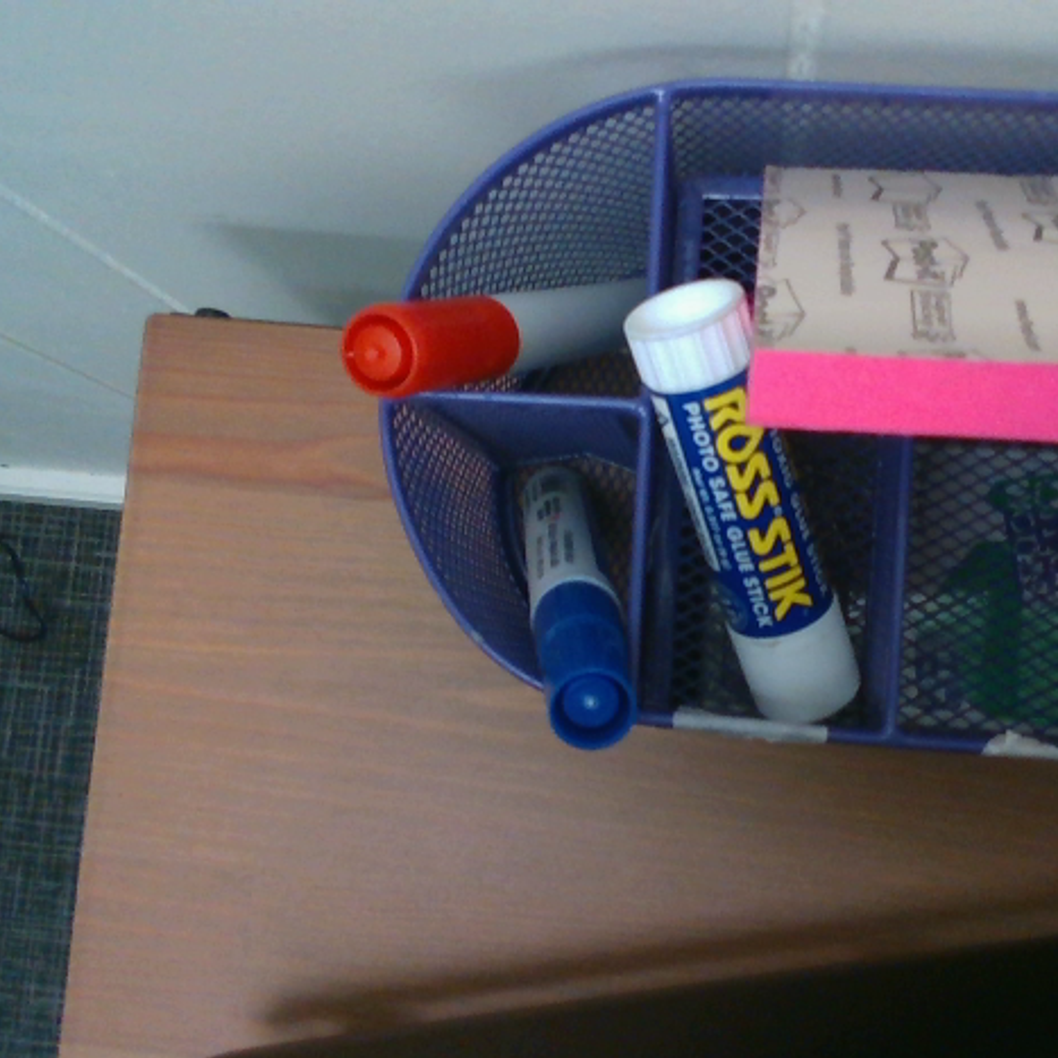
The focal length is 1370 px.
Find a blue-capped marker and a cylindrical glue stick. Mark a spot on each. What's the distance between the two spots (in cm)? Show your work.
Blue-capped marker: pixel (578, 624), depth: about 22.4 cm
Cylindrical glue stick: pixel (687, 338), depth: about 21.2 cm
Offset across the image: about 4.8 cm
Depth offset = 22.4 - 21.2 = 1.2 cm
Straight-line distance = sqrt(offset across the image^2 + depth offset^2) = sqrt(4.8^2 + 1.2^2) = 4.9 cm
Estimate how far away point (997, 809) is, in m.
0.335
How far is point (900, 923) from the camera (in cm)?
33.5
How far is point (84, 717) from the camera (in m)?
1.040
